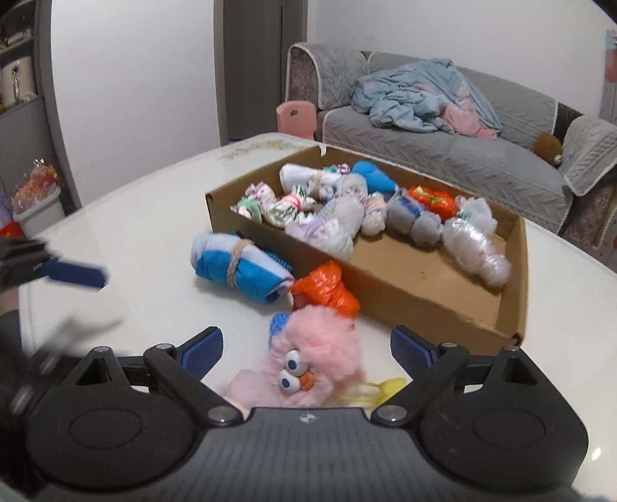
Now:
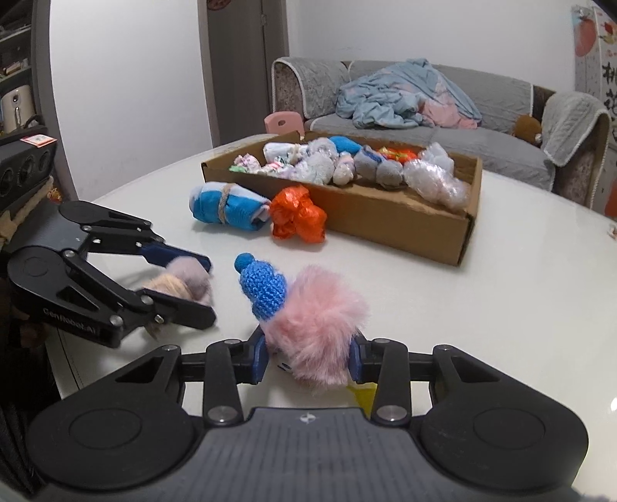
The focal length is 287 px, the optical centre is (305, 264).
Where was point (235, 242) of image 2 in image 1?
[246, 315]
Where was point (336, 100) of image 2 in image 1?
[352, 92]
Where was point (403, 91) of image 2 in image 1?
[425, 92]
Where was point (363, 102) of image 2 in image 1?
[382, 99]
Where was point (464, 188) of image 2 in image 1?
[508, 264]
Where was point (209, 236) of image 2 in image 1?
[215, 301]
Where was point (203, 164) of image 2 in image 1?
[208, 196]
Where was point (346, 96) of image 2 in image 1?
[364, 90]
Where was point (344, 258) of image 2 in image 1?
[374, 359]
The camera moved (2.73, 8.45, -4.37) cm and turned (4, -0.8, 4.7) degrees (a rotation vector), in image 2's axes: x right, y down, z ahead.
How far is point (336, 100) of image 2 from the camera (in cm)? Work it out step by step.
In image 1: (352, 92)
Lens distortion: too large to triangulate
Depth ≈ 143.8 cm
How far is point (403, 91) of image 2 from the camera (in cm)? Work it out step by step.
In image 1: (425, 92)
Lens distortion: too large to triangulate
Depth ≈ 116.2 cm
